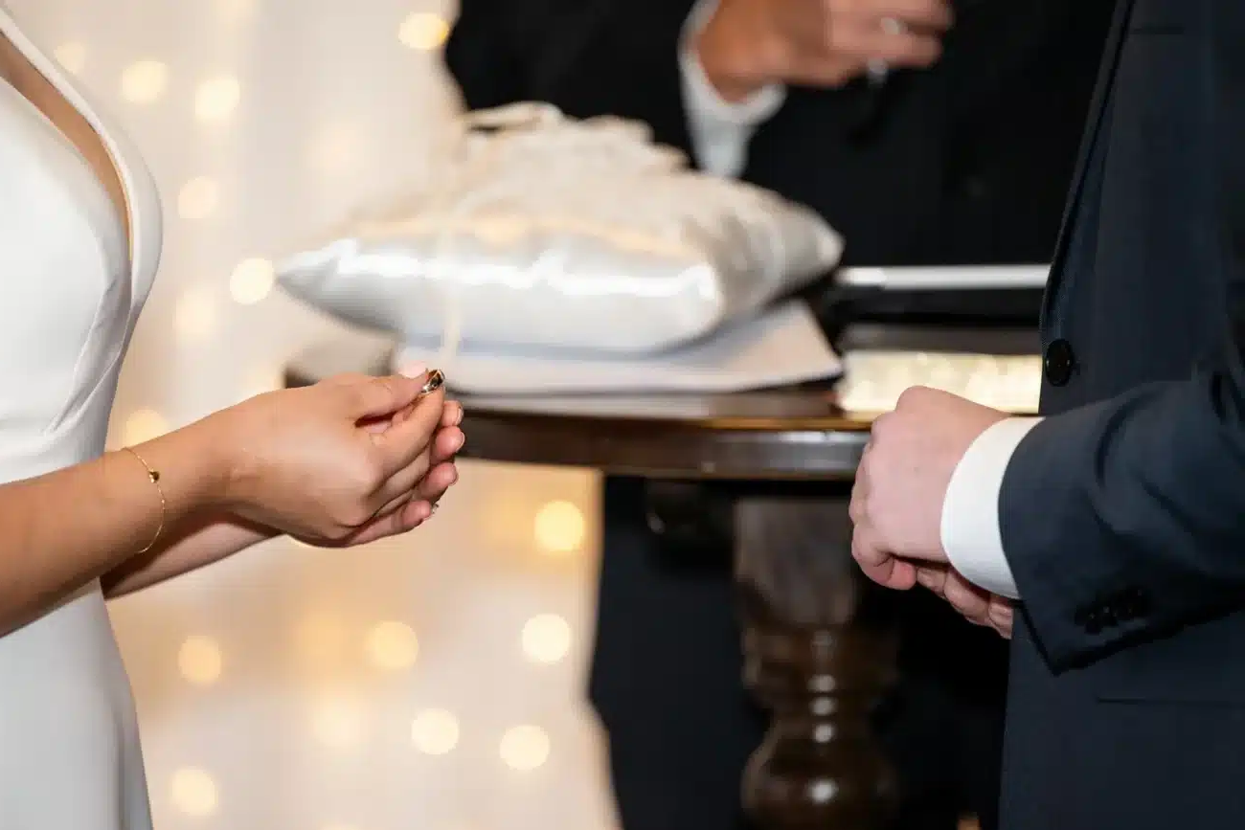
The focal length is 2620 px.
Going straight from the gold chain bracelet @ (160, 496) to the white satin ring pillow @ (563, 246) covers 0.4 m.
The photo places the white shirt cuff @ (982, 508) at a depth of 1.4 m.
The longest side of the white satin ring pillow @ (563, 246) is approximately 0.4 m.
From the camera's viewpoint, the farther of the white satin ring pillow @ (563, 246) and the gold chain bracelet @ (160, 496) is the white satin ring pillow.
